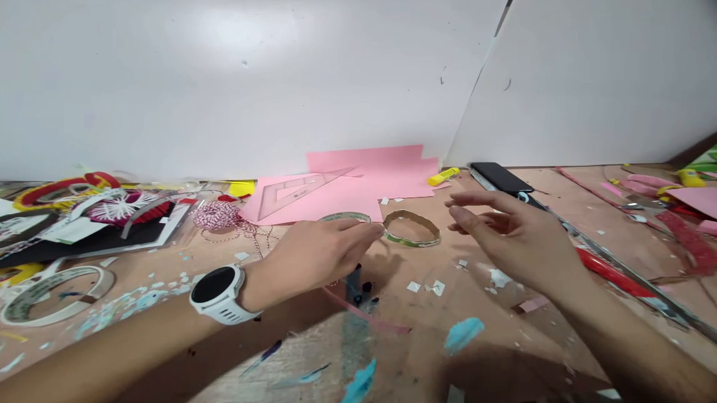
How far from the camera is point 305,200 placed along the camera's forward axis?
0.435 metres

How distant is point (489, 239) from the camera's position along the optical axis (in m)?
0.187

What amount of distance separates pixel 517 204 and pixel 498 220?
0.165 ft

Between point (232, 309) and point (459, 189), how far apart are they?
545 mm

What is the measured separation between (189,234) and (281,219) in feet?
0.548

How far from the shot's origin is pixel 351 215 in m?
0.312

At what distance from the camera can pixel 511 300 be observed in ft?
0.974

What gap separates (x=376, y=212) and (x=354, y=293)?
0.201 m

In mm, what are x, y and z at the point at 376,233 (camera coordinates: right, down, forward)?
(22, 50, 236)

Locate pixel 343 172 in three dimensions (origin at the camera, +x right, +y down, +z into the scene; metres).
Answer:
(-0.037, -0.098, 0.492)

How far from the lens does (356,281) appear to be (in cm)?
30.6

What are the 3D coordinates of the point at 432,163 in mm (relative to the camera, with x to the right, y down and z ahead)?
(213, -146, 556)

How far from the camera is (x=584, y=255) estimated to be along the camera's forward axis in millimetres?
345

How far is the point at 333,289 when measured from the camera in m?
0.293

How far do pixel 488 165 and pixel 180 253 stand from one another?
730 mm

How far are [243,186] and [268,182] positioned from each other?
0.065 m

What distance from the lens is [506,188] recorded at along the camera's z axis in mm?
466

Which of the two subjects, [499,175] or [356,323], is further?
[499,175]

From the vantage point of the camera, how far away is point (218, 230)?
37.2cm
